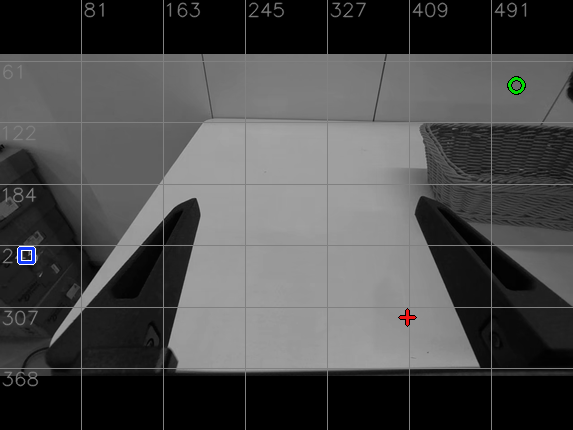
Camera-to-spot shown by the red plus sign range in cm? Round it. 31 cm
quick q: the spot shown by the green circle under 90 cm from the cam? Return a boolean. True
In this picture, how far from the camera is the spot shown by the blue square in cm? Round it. 91 cm
